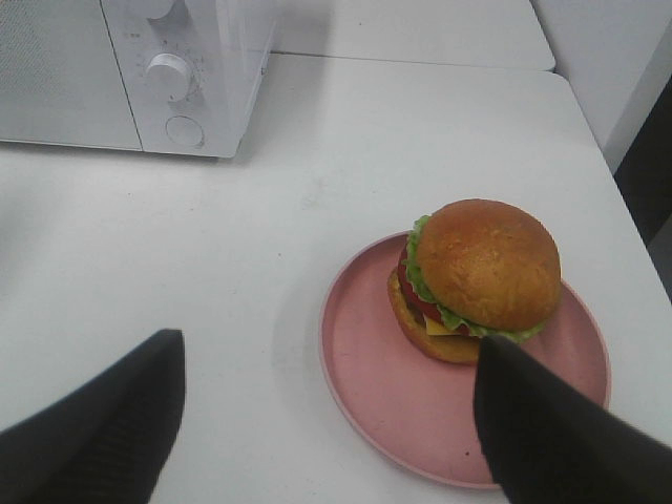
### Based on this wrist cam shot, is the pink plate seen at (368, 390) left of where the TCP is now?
Nope

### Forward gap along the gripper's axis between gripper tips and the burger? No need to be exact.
For the fingertips to be even with the burger, the arm must advance 8 inches.

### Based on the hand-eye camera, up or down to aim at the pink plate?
For pointing at the pink plate, the required shift in the wrist image is down.

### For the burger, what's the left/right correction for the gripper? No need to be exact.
The side offset from the fingertips to the burger works out to 4 inches right.

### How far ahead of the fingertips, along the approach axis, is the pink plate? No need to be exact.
The along-axis distance from the fingertips to the pink plate works out to 8 inches.

